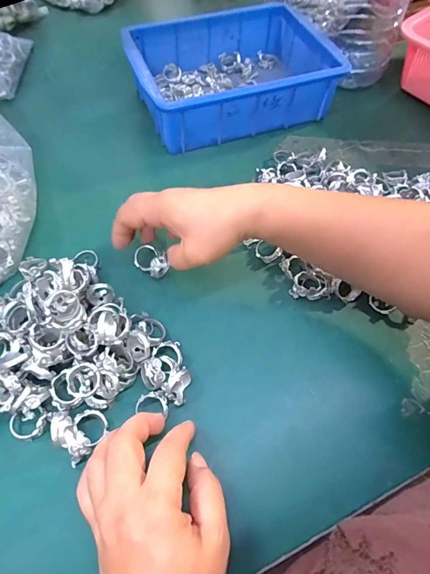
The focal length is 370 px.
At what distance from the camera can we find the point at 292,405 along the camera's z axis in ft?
1.00

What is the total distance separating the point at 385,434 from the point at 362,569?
12.3cm

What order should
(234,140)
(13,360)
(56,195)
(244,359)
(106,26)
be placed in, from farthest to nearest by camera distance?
(106,26) > (234,140) > (56,195) > (244,359) > (13,360)

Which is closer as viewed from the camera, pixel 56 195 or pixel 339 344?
pixel 339 344

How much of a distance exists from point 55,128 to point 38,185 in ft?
0.33

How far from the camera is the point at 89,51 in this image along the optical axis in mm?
546

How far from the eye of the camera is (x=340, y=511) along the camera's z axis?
0.881 ft

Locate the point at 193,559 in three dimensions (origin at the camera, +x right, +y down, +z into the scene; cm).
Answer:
(-1.2, 14.9, 20.7)

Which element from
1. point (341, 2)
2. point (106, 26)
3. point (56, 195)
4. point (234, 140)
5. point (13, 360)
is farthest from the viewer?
point (106, 26)

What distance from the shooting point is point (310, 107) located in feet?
1.51

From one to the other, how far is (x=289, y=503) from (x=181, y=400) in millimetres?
106

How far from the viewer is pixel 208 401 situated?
11.90 inches

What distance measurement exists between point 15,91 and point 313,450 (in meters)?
0.56

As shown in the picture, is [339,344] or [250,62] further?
[250,62]

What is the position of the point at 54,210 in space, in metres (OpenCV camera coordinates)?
(-0.177, -0.085, 0.402)

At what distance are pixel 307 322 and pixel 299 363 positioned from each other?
0.134 ft

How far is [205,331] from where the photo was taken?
1.094 feet

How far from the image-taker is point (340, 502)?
0.890 feet

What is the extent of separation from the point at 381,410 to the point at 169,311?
19.8cm

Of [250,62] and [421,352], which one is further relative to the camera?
[250,62]

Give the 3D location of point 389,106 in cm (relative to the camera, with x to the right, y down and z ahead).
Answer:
(24.6, -25.4, 51.6)

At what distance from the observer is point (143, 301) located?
0.35m

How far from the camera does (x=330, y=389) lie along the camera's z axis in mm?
315
